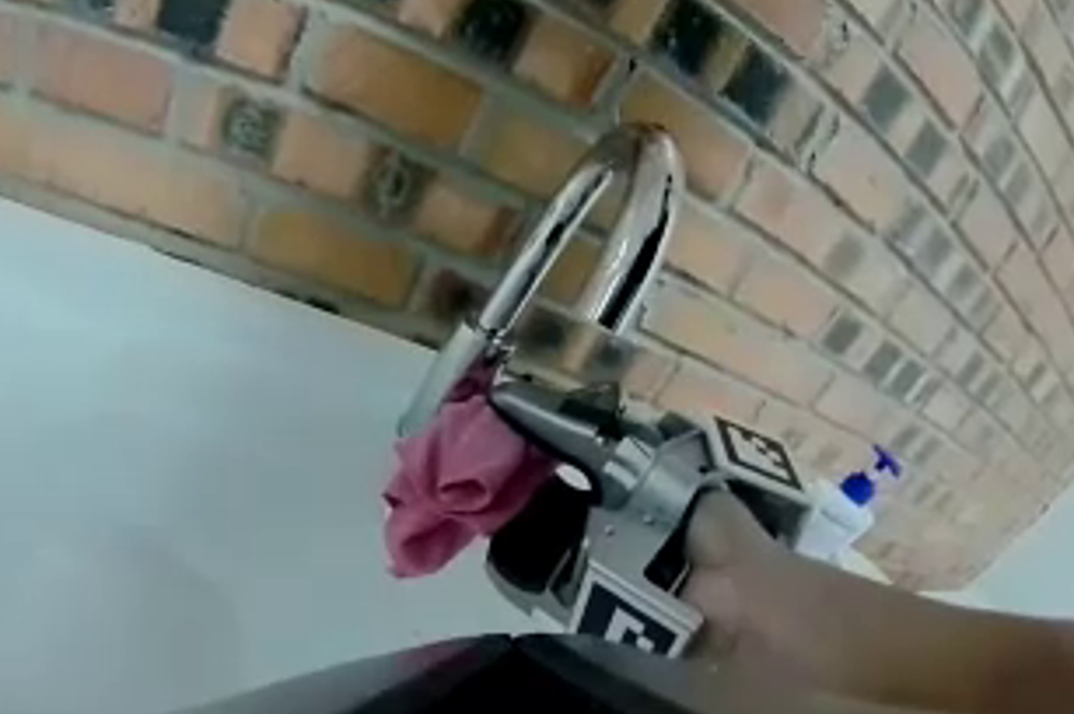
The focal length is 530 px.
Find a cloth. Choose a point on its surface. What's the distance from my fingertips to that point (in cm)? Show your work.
Where the fingertips would meet: at (526, 605), depth ≈ 11.0 cm
Cloth: at (467, 467), depth ≈ 28.3 cm
Ahead = object depth − fingertip depth = 28.3 − 11.0 = 17.3 cm
Right of the fingertips ≈ -2.1 cm
Down from the fingertips ≈ 0.4 cm
Distance = √(ahead² + right² + down²) = √(17.3² + (-2.1)² + 0.4²) = 17.4 cm
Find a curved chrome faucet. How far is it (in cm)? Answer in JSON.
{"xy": [631, 152], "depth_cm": 21.5}
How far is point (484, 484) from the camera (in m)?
0.278
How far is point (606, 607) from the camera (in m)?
0.222
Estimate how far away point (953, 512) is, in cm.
70.5
